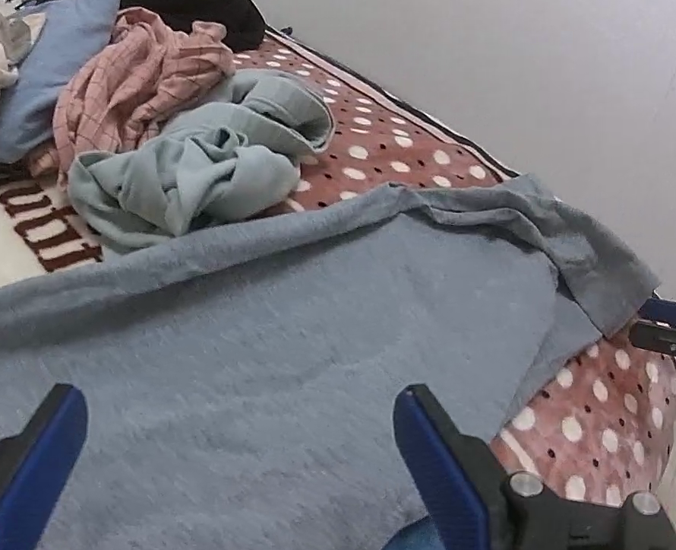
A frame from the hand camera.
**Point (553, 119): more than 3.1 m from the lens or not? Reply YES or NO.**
NO.

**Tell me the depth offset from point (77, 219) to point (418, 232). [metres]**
0.073 m.

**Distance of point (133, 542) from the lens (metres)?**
0.141 m.

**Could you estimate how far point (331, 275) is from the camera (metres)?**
0.286 m.

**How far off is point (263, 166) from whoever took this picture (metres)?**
0.261 m.

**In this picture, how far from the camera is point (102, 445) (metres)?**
0.168 m.

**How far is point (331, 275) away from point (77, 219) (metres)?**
0.172 m.

